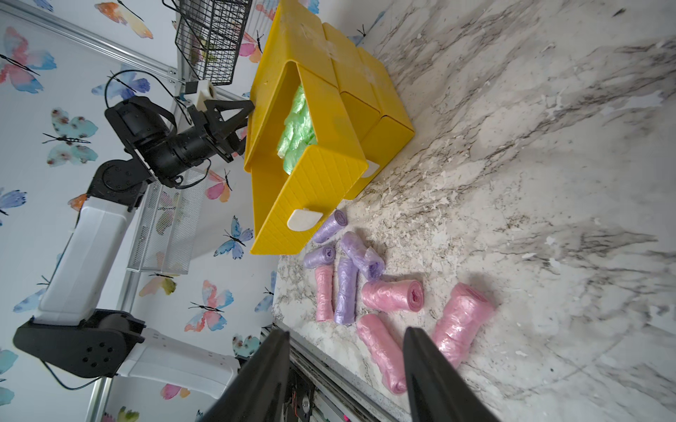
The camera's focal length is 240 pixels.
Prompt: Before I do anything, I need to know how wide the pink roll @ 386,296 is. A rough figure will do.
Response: approx. 39 mm

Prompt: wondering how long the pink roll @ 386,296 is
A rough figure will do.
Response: approx. 94 mm

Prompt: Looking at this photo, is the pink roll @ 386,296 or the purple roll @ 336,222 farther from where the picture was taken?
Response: the purple roll

